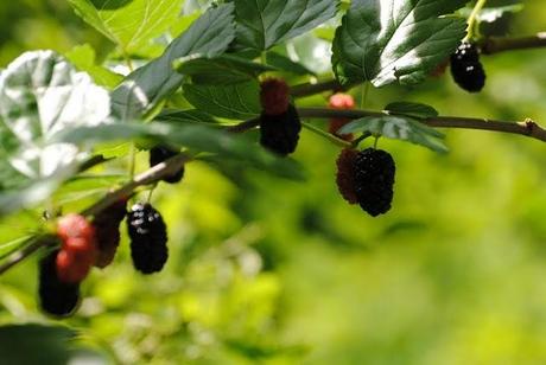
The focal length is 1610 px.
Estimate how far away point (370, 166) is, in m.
0.517
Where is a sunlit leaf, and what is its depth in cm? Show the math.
Pixel: (163, 69)
Edge pixels: (115, 113), (233, 8)
Size in pixels = √((233 − 115)² + (113 − 8)²) = 158 px
True size ≈ 4.8 cm
Distance from the camera = focal length × true size ÷ size in pixels = 1610 × 4.8 ÷ 158 = 48.9 cm
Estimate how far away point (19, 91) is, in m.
0.481
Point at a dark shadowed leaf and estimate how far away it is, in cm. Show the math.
Pixel: (399, 130)
Edge pixels: (345, 125), (443, 138)
Size in pixels = √((443 − 345)² + (138 − 125)²) = 99 px
True size ≈ 3.0 cm
Distance from the camera = focal length × true size ÷ size in pixels = 1610 × 3.0 ÷ 99 = 48.8 cm
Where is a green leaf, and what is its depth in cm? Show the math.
Pixel: (190, 141)
Edge pixels: (59, 134), (299, 167)
Size in pixels = √((299 − 59)² + (167 − 134)²) = 242 px
True size ≈ 6.3 cm
Distance from the camera = focal length × true size ÷ size in pixels = 1610 × 6.3 ÷ 242 = 41.9 cm
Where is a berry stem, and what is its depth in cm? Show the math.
Pixel: (327, 135)
Edge pixels: (302, 122), (349, 147)
Size in pixels = √((349 − 302)² + (147 − 122)²) = 53 px
True size ≈ 1.8 cm
Distance from the camera = focal length × true size ÷ size in pixels = 1610 × 1.8 ÷ 53 = 54.7 cm
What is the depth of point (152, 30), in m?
0.575
